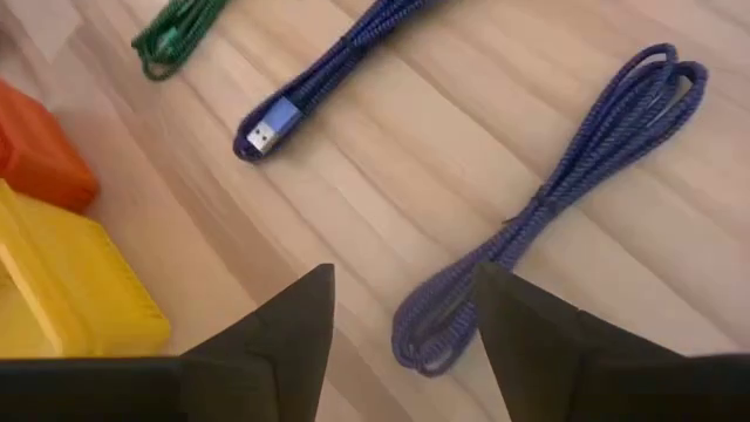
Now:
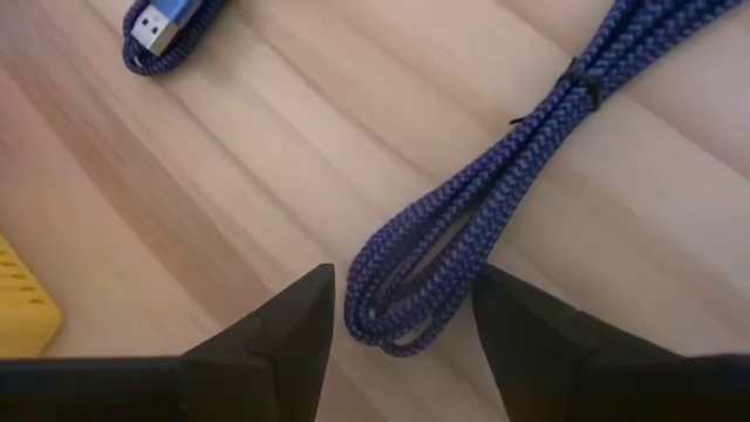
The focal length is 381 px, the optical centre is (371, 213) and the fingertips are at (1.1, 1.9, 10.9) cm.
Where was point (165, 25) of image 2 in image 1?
[272, 135]
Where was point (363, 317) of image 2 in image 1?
[405, 349]
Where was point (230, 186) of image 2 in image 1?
[304, 244]
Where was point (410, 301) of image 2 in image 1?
[437, 339]
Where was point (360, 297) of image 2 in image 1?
[403, 336]
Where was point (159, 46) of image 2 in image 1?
[266, 148]
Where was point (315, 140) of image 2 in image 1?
[365, 214]
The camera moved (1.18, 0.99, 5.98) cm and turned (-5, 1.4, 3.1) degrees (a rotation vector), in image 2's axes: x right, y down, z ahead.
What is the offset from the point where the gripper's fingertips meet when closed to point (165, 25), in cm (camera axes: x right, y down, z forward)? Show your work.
In image 1: (272, 135)
Lens distortion: small
Corrected for the turn = (272, 135) rotated by (5, -1.4, -3.1) degrees = (255, 105)
Disparity in x = 255 − 165 = 90 px
Pixels from centre = 255 − 371 = -116 px
Depth = (focal length × move right − pixels from centre × move ahead) / disparity = (381 × 1.18 − (-116) × 5.98) / 90 = (449.58 − (-693.68)) / 90 = 1143.26 / 90 = 12.7 cm
Right of the camera = (x − centre x) × depth / focal length = (165 − 371) × 12.7 / 381 = -6.9 cm
Down from the camera = (y − centre y) × depth / focal length = (25 − 213) × 12.7 / 381 = -6.3 cm
Offset = (right, down, depth) − fingertips = (-6.9, -6.3, 12.7) − (1.1, 1.9, 10.9) = (-8.0, -8.2, 1.8) cm
Between the fingers? no
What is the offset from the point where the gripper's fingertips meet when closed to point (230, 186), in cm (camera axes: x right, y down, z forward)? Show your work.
In image 1: (304, 244)
Lens distortion: small
Corrected for the turn = (304, 244) rotated by (5, -1.4, -3.1) degrees = (296, 215)
Disparity in x = 296 − 230 = 66 px
Pixels from centre = 296 − 371 = -75 px
Depth = (focal length × move right − pixels from centre × move ahead) / disparity = (381 × 1.18 − (-75) × 5.98) / 66 = (449.58 − (-448.5)) / 66 = 898.08 / 66 = 13.6 cm
Right of the camera = (x − centre x) × depth / focal length = (230 − 371) × 13.6 / 381 = -5.0 cm
Down from the camera = (y − centre y) × depth / focal length = (186 − 213) × 13.6 / 381 = -1.0 cm
Offset = (right, down, depth) − fingertips = (-5.0, -1.0, 13.6) − (1.1, 1.9, 10.9) = (-6.1, -2.9, 2.7) cm
Between the fingers? no
